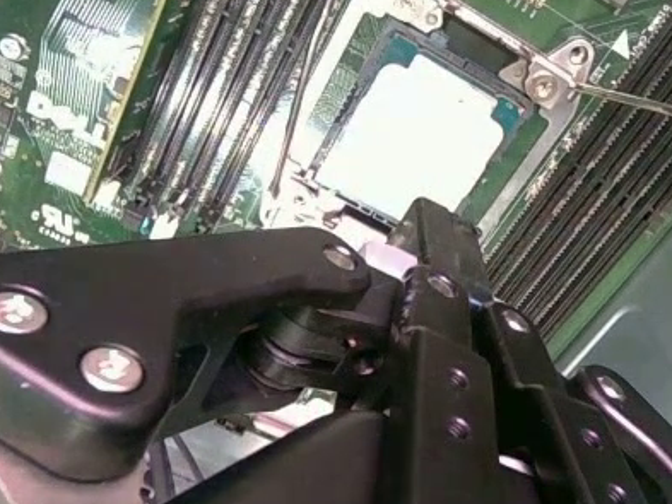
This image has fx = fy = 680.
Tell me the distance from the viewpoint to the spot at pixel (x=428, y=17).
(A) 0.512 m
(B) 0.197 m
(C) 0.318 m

B

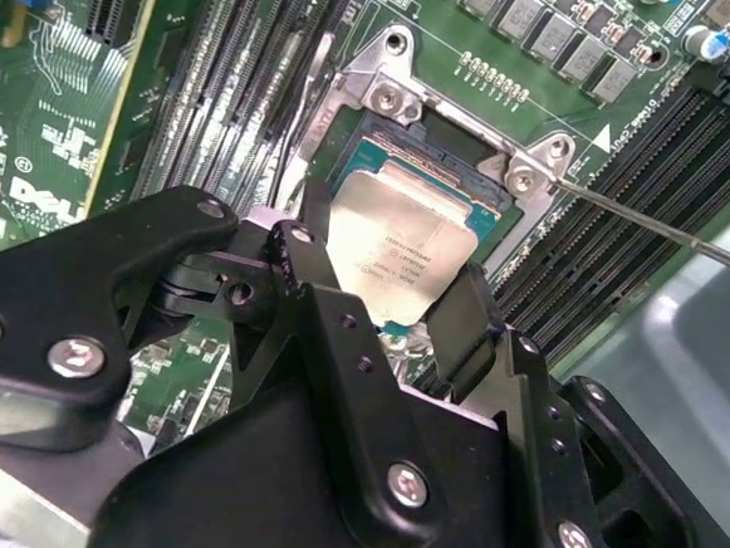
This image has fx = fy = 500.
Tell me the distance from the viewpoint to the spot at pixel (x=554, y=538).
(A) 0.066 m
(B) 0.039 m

A

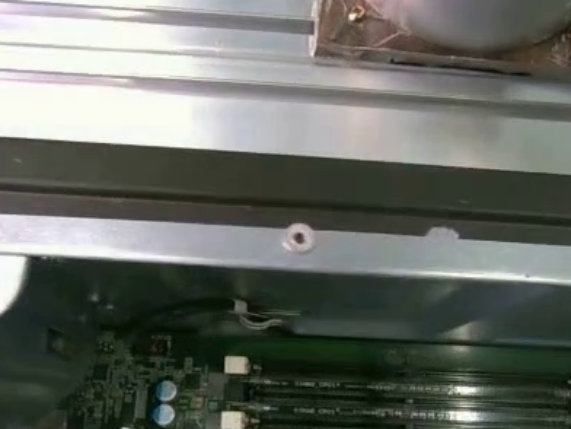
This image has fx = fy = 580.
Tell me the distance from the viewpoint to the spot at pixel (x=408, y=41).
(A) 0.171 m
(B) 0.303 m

B

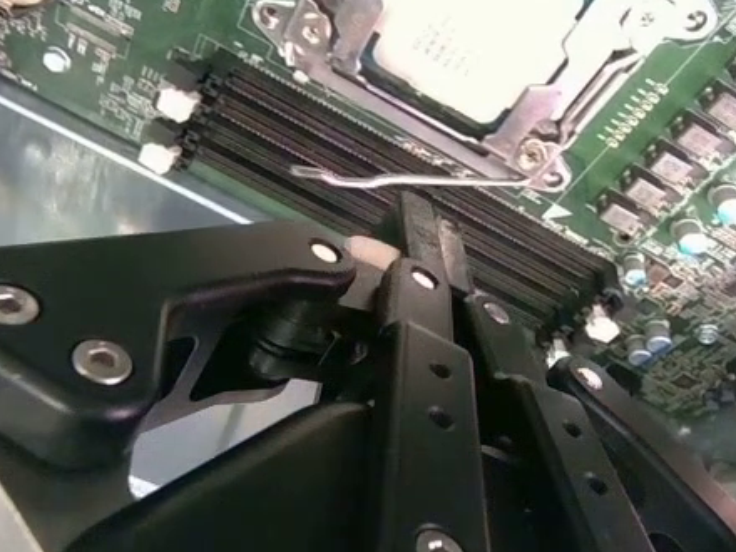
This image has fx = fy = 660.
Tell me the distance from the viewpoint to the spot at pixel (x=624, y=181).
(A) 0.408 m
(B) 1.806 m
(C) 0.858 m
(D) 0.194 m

D

